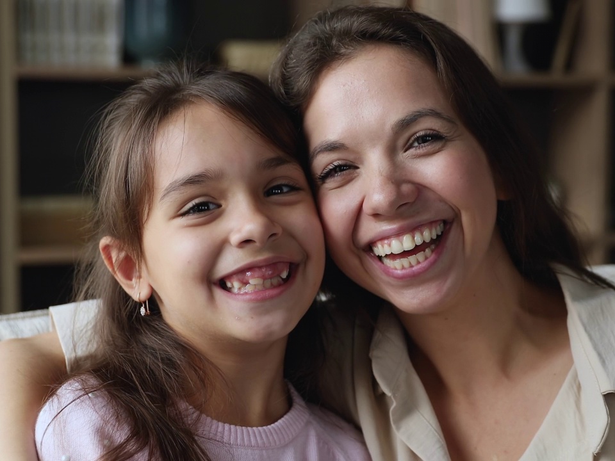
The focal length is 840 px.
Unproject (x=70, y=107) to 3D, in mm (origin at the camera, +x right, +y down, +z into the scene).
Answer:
(-927, -480, 3289)

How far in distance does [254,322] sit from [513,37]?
2.28 metres

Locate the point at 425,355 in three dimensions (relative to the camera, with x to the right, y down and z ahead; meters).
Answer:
(0.23, 0.24, 1.60)

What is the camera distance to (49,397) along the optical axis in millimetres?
1247

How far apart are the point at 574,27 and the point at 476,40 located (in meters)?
0.48

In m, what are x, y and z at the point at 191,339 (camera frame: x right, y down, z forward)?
(-0.19, 0.18, 1.37)

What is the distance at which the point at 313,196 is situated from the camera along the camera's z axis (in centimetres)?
139

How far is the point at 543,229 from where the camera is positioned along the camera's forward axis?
1549 mm

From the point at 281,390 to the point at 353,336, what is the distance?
0.59ft

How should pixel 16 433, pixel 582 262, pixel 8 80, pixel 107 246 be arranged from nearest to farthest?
1. pixel 16 433
2. pixel 107 246
3. pixel 582 262
4. pixel 8 80

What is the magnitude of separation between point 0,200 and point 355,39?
1.89 meters

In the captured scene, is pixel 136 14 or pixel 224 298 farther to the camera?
pixel 136 14

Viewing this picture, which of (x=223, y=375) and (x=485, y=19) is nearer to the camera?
(x=223, y=375)

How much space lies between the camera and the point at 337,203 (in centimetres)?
134

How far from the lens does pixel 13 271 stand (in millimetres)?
2903

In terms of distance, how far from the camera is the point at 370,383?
4.97ft

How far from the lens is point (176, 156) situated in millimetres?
1288

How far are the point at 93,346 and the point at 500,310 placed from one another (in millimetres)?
703

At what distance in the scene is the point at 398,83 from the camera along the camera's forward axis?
4.39 ft

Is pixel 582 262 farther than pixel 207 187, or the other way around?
pixel 582 262

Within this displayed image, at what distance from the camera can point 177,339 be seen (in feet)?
4.49

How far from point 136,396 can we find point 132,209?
0.30 metres

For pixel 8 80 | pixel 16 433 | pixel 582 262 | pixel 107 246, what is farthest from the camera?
pixel 8 80
